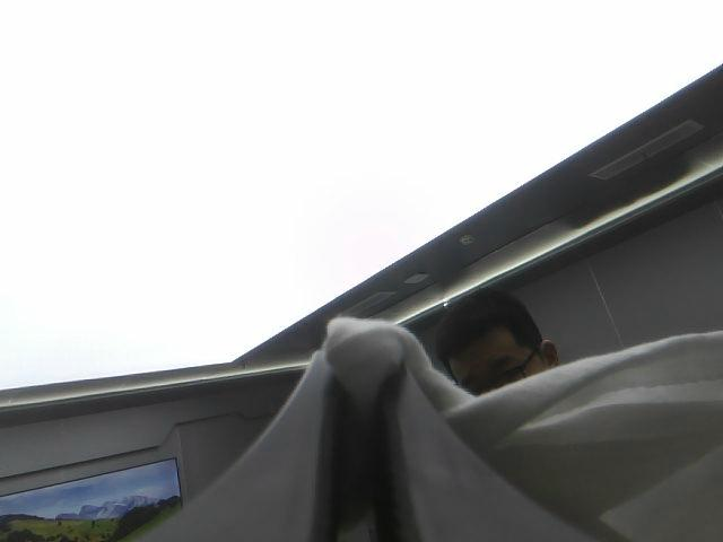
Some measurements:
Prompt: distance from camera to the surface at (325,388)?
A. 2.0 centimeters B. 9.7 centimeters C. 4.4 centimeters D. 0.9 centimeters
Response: B

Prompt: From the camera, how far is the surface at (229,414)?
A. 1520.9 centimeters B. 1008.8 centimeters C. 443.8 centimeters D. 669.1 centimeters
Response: C

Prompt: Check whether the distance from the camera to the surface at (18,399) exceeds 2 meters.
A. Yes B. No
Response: A

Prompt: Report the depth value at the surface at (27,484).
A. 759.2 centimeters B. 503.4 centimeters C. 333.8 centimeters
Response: C

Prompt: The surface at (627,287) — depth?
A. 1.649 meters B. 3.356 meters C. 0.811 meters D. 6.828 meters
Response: B

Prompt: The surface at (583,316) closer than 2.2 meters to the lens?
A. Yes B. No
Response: B

